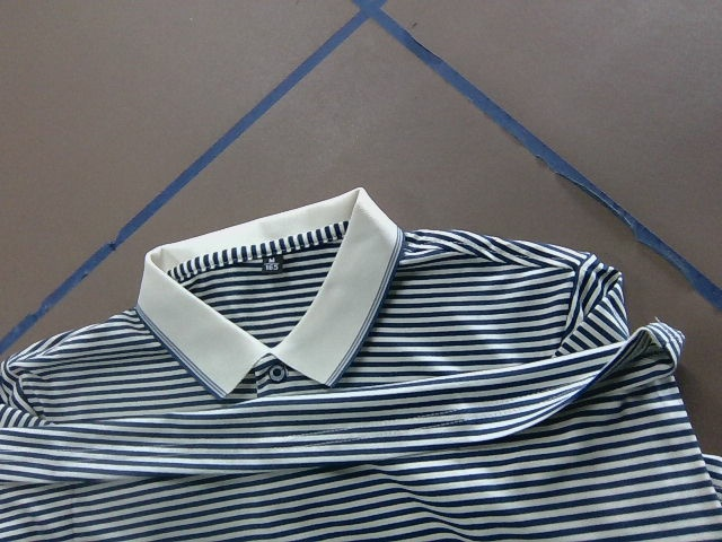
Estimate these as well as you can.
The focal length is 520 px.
**Which horizontal direction must the collar itself travel to be centred in the picture?**
Right.

**Work out the camera-relative left/right, up/down and forward/back move that takes the collar at (214, 349) to the spot where the shirt at (319, 373) is. I need it in cm.**
Right: 7.0 centimetres, down: 1.2 centimetres, back: 1.9 centimetres.

